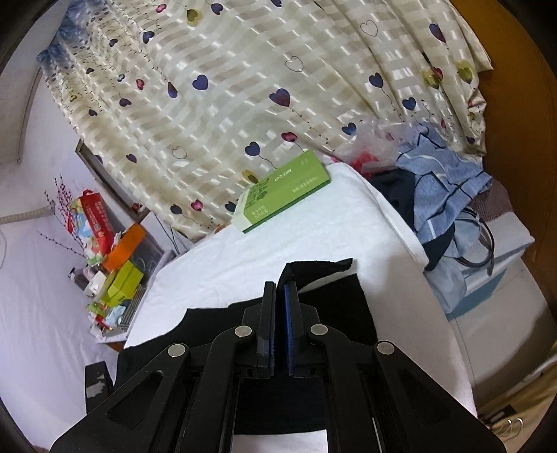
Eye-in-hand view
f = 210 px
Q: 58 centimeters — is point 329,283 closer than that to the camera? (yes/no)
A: yes
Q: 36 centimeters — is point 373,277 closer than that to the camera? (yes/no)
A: yes
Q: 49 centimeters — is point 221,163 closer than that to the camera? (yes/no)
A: no
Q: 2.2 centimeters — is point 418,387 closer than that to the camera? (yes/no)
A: no
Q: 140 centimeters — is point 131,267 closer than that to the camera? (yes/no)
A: yes
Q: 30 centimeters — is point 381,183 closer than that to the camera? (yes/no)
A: no
